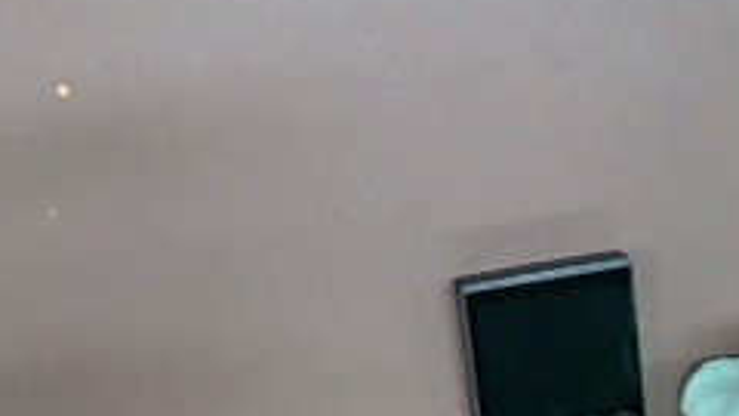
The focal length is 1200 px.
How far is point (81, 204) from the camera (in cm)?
48.7
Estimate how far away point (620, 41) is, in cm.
47.5
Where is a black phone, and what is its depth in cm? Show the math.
Pixel: (549, 328)
Endpoints: (468, 371), (638, 346)
Span in the image = sqrt((638 - 468)^2 + (371 - 346)^2) = 172 px
Actual span ≈ 7.2 cm
Depth = focal length * actual span / span in the image = 1200 * 7.2 / 172 = 50.2 cm
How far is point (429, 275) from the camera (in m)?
0.497
